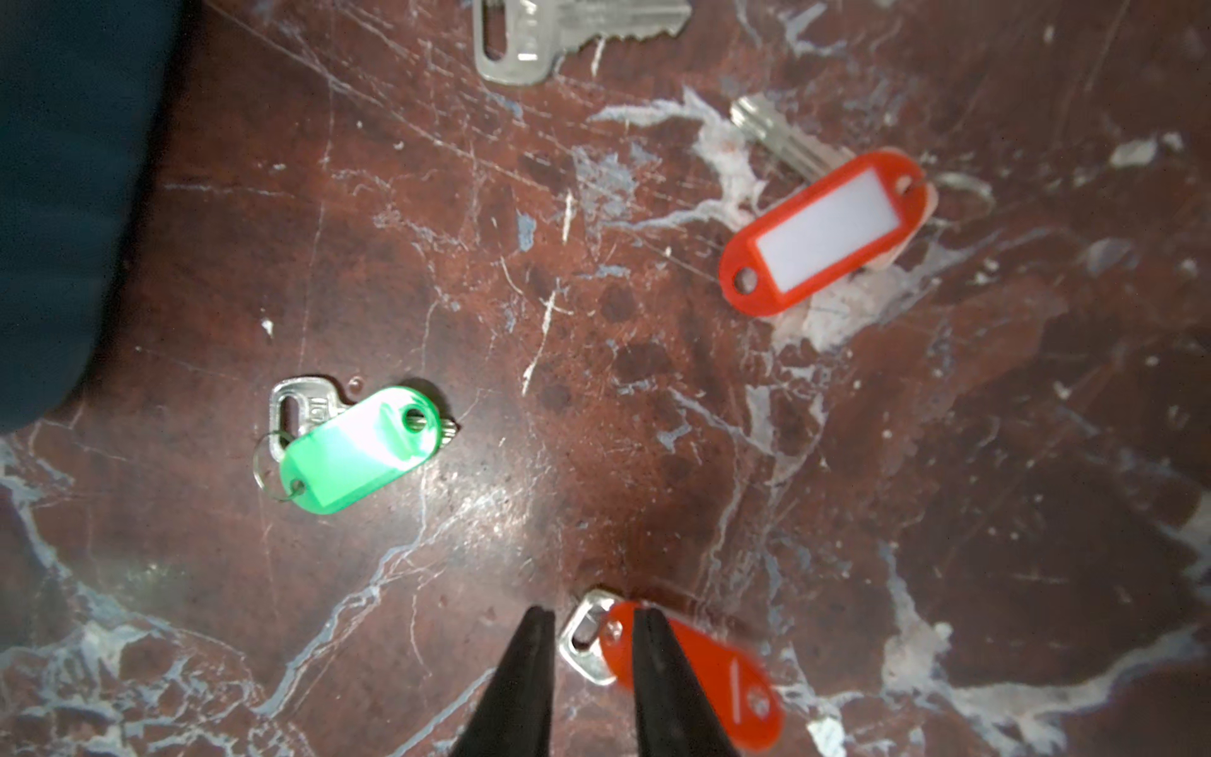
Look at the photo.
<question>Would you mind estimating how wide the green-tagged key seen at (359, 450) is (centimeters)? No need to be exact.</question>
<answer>Best guess: 2cm.</answer>
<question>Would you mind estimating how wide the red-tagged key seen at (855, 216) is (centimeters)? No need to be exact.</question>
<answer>Best guess: 2cm.</answer>
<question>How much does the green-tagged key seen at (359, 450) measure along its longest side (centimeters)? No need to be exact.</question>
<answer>Probably 5cm.</answer>
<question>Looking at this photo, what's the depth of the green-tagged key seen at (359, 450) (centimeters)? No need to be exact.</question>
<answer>About 12cm.</answer>
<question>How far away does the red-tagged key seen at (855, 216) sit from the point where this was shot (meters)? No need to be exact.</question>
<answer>Somewhere near 0.10m.</answer>
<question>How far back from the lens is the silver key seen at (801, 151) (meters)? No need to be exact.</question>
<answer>The camera is 0.11m from the silver key seen at (801, 151).</answer>
